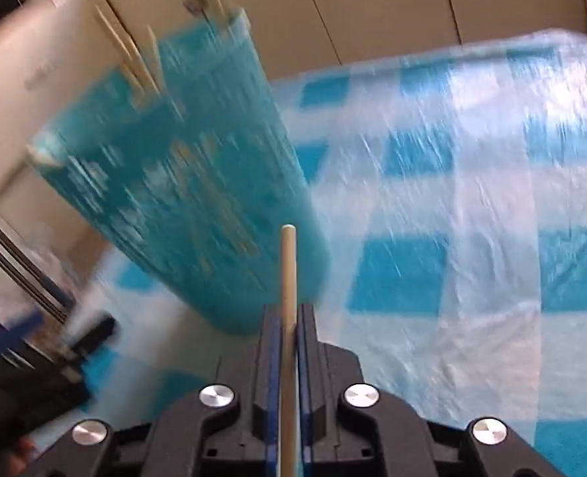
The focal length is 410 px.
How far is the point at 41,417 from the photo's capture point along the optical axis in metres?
0.165

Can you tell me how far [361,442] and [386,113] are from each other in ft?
1.043

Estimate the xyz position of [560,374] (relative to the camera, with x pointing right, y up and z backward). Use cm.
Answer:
(12.4, -6.5, -15.2)

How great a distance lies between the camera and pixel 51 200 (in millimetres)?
1100

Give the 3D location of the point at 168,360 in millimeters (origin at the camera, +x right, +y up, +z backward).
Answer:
(-85, -84, -261)

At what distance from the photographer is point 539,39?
1.027 ft

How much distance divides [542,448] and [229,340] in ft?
0.629

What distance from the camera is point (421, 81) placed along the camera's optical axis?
1.159 feet

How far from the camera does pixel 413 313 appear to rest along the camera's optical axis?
213 millimetres

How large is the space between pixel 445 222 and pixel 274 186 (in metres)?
0.117

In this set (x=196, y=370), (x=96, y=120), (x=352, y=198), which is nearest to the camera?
(x=96, y=120)

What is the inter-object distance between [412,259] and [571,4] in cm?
97.0

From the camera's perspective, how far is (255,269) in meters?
0.210

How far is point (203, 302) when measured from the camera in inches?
8.77

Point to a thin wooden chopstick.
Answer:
(288,278)

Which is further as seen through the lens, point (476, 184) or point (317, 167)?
point (317, 167)

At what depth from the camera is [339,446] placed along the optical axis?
0.231 ft

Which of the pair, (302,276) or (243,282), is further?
(302,276)

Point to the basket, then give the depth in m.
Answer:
(190, 198), 0.168 m
